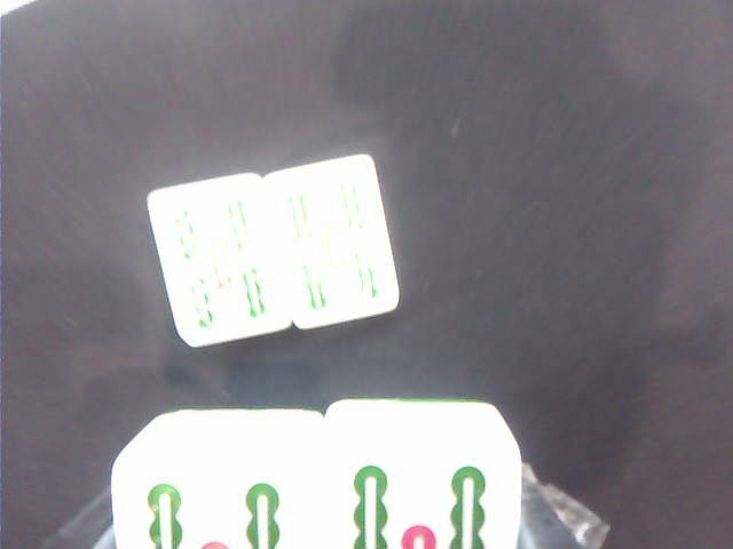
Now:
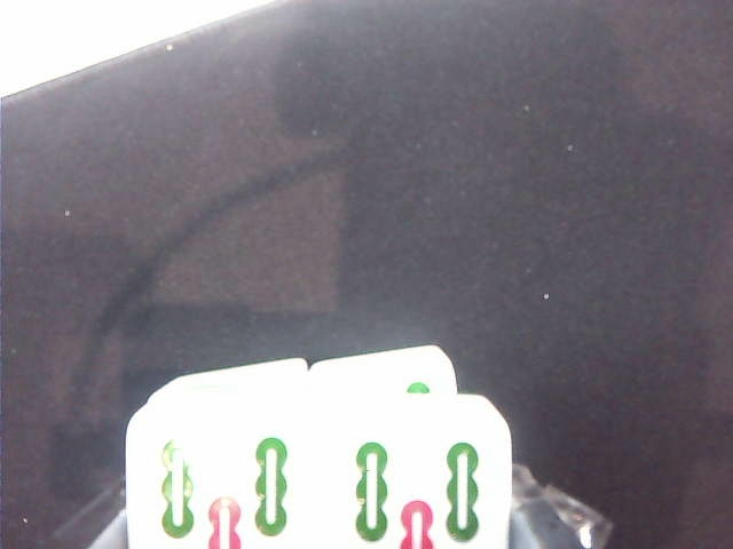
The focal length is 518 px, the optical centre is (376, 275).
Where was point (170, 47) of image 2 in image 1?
out of view
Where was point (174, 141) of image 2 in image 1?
[164, 19]
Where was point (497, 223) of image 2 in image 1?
[415, 69]
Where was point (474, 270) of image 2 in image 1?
[400, 107]
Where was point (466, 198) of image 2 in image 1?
[390, 50]
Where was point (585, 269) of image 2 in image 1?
[486, 101]
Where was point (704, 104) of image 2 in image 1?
out of view
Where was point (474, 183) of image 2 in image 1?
[396, 38]
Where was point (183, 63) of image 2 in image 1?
out of view
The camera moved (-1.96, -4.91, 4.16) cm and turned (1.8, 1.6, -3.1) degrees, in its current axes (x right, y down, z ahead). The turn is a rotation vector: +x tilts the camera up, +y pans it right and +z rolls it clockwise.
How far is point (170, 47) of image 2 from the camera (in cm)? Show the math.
In image 1: out of view, so can't triangulate
Depth ≈ 13.0 cm
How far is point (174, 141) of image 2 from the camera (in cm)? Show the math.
In image 1: (164, 19)
Lens distortion: small
Without the rotation = (164, 19) rotated by (-1.8, -1.6, 3.1) degrees = (164, 25)
Disparity in y = 25 - 141 = -116 px
Pixels from centre = 25 - 275 = -250 px
Depth = (focal length × move down - pixels from centre × move ahead) / disparity = (518 × (-4.91) - (-250) × 4.16) / (-116) = (-2543.38 - (-1040)) / (-116) = -1503.38 / (-116) = 13.0 cm
